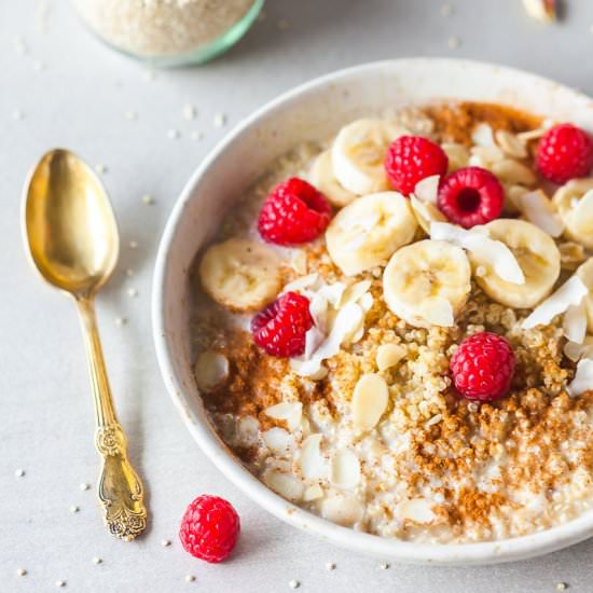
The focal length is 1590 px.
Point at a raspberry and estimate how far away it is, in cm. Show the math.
Location: (293, 214)
Endpoints: (260, 231), (326, 197)
Apparent span = sqrt((326 - 260)^2 + (231 - 197)^2) = 74 px
True span ≈ 2.4 cm
Distance = focal length * true span / apparent span = 1590 * 2.4 / 74 = 51.6 cm
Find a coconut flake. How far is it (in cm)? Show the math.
Location: (481, 249)
Endpoints: (433, 222), (524, 276)
Apparent span = sqrt((524 - 433)^2 + (276 - 222)^2) = 106 px
True span ≈ 3.3 cm
Distance = focal length * true span / apparent span = 1590 * 3.3 / 106 = 49.5 cm
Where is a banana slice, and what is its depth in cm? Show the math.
Location: (370, 231)
Endpoints: (331, 258), (409, 204)
Apparent span = sqrt((409 - 331)^2 + (258 - 204)^2) = 95 px
True span ≈ 3.0 cm
Distance = focal length * true span / apparent span = 1590 * 3.0 / 95 = 50.2 cm
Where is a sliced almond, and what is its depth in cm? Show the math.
Location: (369, 401)
Endpoints: (362, 428), (375, 374)
Apparent span = sqrt((375 - 362)^2 + (428 - 374)^2) = 56 px
True span ≈ 1.7 cm
Distance = focal length * true span / apparent span = 1590 * 1.7 / 56 = 48.3 cm
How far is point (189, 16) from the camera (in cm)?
55.8
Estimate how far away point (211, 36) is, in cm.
56.9
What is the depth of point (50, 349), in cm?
53.7
